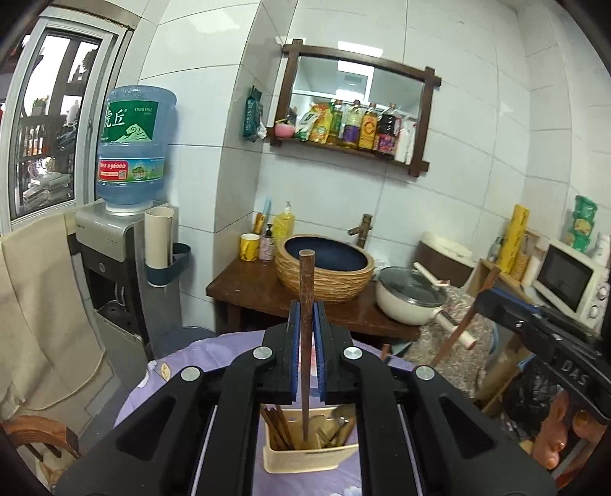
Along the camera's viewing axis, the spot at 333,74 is 88.8 centimetres out.
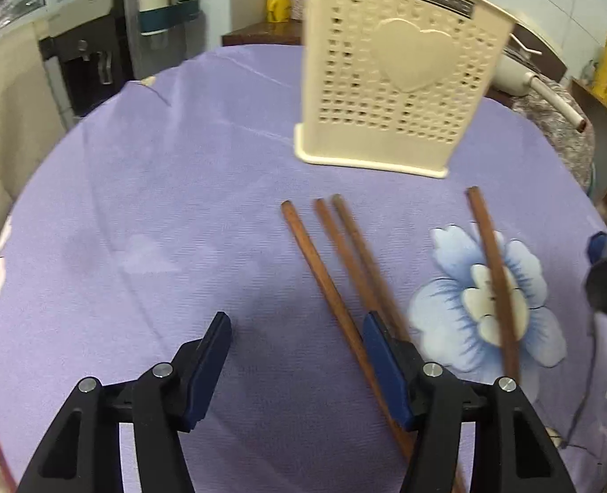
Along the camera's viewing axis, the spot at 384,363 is 8.7 centimetres out.
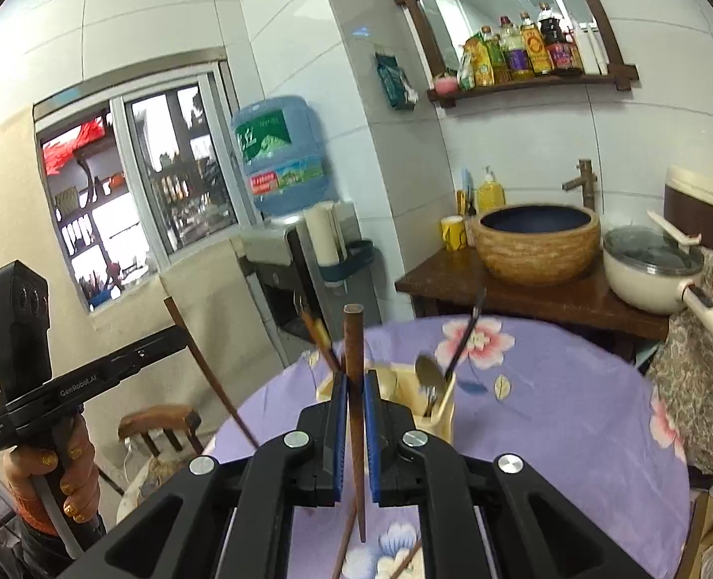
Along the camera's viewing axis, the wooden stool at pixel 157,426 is 56.4 centimetres out.
